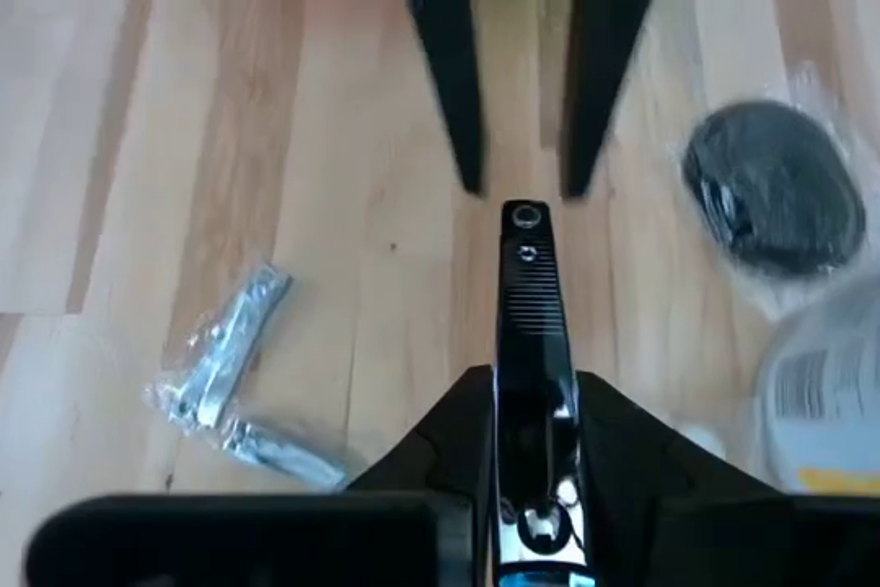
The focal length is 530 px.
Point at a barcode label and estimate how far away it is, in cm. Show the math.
Position in the image: (800, 369)
Opposite edges: (800, 418), (801, 354)
Apparent size = √((801 - 800)² + (418 - 354)²) = 64 px
Physical size ≈ 2.4 cm
Distance from the camera = focal length × physical size / apparent size = 530 × 2.4 / 64 = 19.9 cm
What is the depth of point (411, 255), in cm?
25.6
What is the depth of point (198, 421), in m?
0.234
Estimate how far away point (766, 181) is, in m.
0.250
